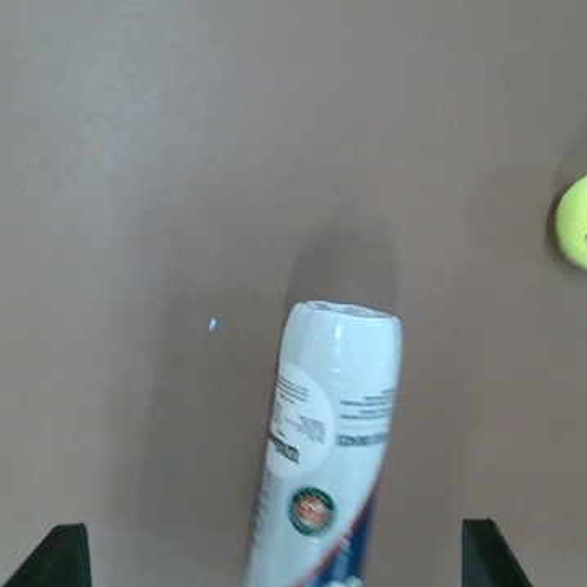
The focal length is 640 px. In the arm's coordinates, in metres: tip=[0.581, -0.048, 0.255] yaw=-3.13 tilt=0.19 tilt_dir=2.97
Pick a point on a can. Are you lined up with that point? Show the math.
Can: pixel (322, 479)
Going straight down, the gripper lands at: (222, 337)
Offset right in the picture ≈ 0.052 m
Offset up in the picture ≈ -0.074 m
Picture right, in the arm's axes = (cos(yaw), sin(yaw)) = (cos(-3.13), sin(-3.13)) = (-1.000, -0.012)
Picture up, in the arm's axes = (-sin(yaw), cos(yaw)) = (0.012, -1.000)
Move = offset right × picture right + offset up × picture up = 0.052 × (-1.000, -0.012) + (-0.074) × (0.012, -1.000) = (-0.053, 0.073) m
Goal = tip + move = (0.581, -0.048) + (-0.053, 0.073) = (0.528, 0.025) m
Distance to move = √((-0.053)² + 0.073²) = 0.090 m
Lined up (within 0.02 m)? 0.090 ≥ 0.02, so no
